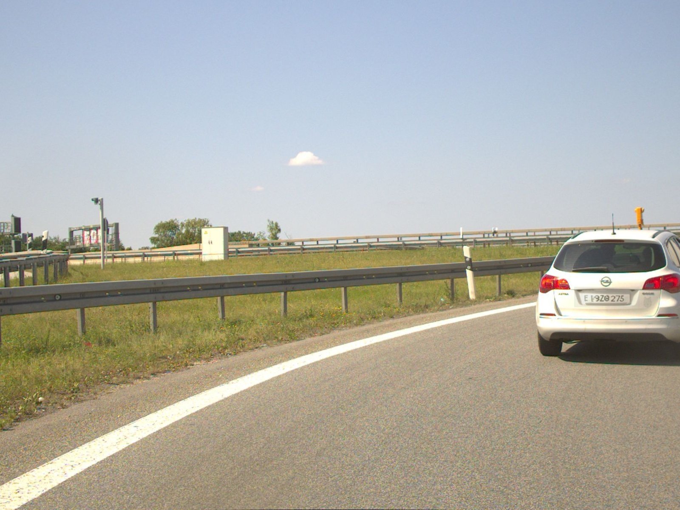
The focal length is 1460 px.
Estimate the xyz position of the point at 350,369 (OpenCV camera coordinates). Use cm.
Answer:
(12, 122, 1573)

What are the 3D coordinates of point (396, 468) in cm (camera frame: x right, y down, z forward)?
(37, 139, 956)

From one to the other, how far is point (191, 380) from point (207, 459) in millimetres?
4784

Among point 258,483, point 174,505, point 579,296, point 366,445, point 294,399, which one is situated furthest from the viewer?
point 579,296

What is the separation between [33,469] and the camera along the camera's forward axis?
9264 mm

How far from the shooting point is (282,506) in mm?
8196

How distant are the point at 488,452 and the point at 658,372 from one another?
6012 mm

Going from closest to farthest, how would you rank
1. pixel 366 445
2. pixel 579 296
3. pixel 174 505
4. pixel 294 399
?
pixel 174 505 < pixel 366 445 < pixel 294 399 < pixel 579 296

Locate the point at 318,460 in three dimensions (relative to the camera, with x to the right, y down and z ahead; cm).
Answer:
(-15, 137, 973)

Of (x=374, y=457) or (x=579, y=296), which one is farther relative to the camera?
(x=579, y=296)

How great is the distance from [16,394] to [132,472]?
11.9 feet

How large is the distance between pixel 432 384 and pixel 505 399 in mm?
1302

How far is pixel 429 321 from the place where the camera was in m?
23.0

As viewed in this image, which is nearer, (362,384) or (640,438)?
(640,438)

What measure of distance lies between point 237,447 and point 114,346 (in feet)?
25.3

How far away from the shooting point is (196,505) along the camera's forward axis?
8.18 m

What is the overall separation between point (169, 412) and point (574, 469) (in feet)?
12.9

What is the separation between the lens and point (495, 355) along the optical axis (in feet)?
57.8

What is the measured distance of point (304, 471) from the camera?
940 cm

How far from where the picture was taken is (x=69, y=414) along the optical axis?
11836 millimetres

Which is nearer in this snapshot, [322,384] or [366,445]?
[366,445]

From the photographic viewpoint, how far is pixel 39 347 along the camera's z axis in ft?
54.5

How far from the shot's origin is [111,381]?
14147mm
